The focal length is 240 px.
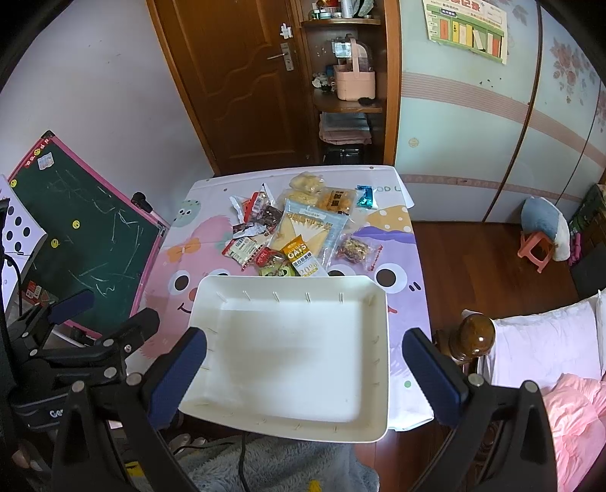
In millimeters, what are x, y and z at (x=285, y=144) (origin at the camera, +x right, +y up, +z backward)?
(-130, 747, -1602)

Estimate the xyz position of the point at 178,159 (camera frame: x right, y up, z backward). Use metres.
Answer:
(-0.847, 0.606, -1.364)

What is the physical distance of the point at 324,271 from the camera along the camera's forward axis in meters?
0.432

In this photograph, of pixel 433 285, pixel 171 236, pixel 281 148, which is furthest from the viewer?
pixel 281 148

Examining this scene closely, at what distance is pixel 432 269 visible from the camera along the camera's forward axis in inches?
45.28

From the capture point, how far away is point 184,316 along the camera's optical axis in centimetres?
44.8

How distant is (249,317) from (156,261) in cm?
35.1

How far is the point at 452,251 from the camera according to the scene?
1194 millimetres

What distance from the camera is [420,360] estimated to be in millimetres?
91

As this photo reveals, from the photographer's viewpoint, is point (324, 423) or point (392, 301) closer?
point (324, 423)

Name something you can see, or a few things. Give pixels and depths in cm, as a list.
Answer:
- empty white tray (292, 357): 37.0 cm
- bedpost knob (477, 334): 41.1 cm

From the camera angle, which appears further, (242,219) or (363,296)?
(242,219)

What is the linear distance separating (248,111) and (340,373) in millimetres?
1611

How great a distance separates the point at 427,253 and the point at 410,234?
86.9cm

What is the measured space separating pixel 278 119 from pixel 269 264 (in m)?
1.342

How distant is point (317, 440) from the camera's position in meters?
0.217

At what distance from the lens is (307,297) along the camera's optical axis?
411 mm

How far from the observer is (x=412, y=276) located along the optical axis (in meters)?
0.428
